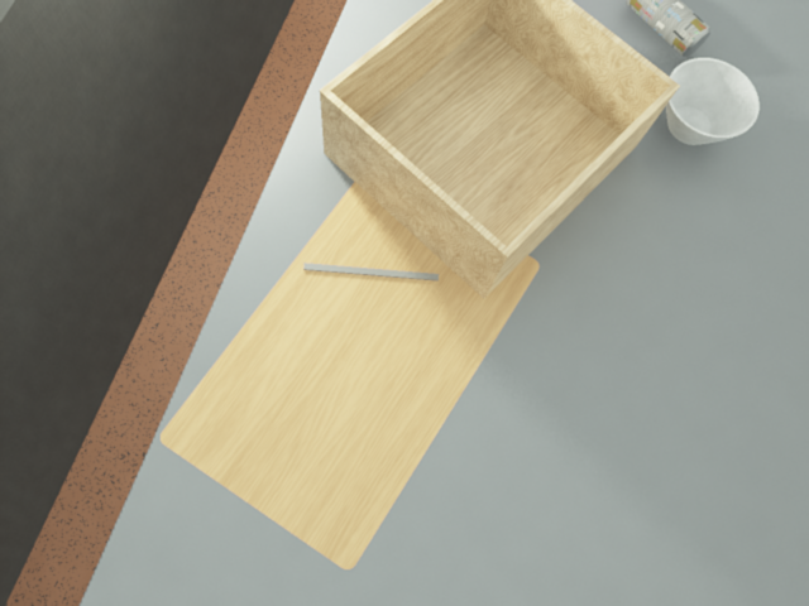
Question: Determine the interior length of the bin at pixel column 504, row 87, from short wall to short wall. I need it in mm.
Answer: 322

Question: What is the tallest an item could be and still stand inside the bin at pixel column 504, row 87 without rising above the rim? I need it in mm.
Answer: 136

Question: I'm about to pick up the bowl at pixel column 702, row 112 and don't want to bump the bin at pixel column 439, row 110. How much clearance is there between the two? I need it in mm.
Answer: 31

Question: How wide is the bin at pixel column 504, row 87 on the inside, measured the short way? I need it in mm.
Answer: 289

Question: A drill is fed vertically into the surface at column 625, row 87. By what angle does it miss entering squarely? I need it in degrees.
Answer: 90

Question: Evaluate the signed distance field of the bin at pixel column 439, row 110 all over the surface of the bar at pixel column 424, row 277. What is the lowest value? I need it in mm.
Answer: 18

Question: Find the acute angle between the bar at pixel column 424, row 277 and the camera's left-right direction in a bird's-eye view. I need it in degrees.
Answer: 3

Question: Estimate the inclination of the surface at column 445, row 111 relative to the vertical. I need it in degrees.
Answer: 90

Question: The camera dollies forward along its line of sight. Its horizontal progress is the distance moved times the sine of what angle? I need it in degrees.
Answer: 19

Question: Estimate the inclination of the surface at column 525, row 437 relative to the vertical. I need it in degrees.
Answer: 90

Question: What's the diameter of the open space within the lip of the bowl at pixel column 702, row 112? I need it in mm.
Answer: 126

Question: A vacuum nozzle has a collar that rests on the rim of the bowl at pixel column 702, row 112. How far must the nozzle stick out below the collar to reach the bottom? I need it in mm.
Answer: 68

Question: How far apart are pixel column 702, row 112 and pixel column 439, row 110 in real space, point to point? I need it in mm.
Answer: 404

